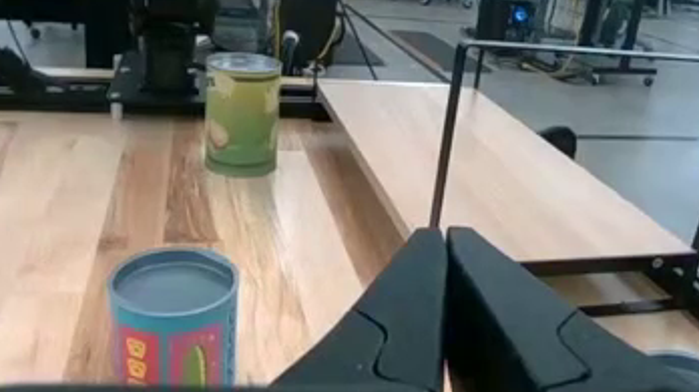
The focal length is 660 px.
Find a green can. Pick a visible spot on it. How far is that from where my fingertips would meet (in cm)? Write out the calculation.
Where the fingertips would meet: at (445, 259), depth ≈ 10.9 cm
Green can: at (244, 75), depth ≈ 56.5 cm
Ahead = object depth − fingertip depth = 56.5 − 10.9 = 45.6 cm
Right of the fingertips ≈ -13.0 cm
Down from the fingertips ≈ -8.1 cm
Total distance = √(ahead² + right² + down²) = √(45.6² + (-13.0)² + (-8.1)²) = 48.1 cm
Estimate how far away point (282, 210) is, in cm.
54.6
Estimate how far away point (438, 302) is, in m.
0.077
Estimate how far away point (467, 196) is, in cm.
50.8
